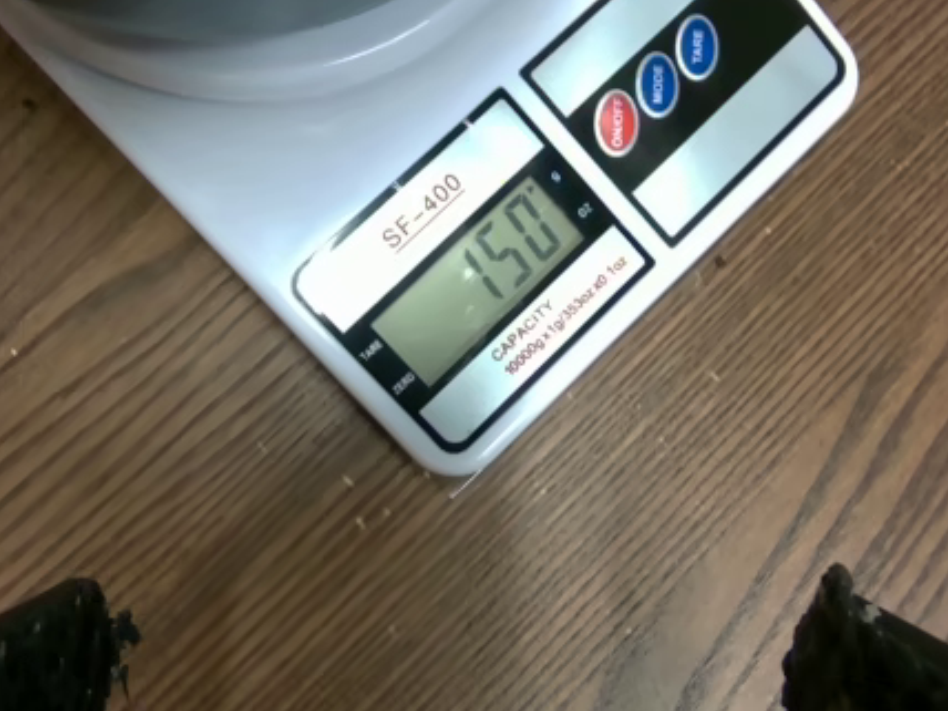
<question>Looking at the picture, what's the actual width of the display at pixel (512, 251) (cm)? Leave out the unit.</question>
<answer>2.0</answer>
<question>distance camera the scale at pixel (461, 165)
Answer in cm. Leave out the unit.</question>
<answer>16.6</answer>
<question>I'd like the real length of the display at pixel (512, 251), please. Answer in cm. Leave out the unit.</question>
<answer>5.1</answer>
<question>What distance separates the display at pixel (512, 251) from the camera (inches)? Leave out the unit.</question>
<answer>6.6</answer>
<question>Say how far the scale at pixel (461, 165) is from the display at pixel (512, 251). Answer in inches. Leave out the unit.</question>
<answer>0.9</answer>
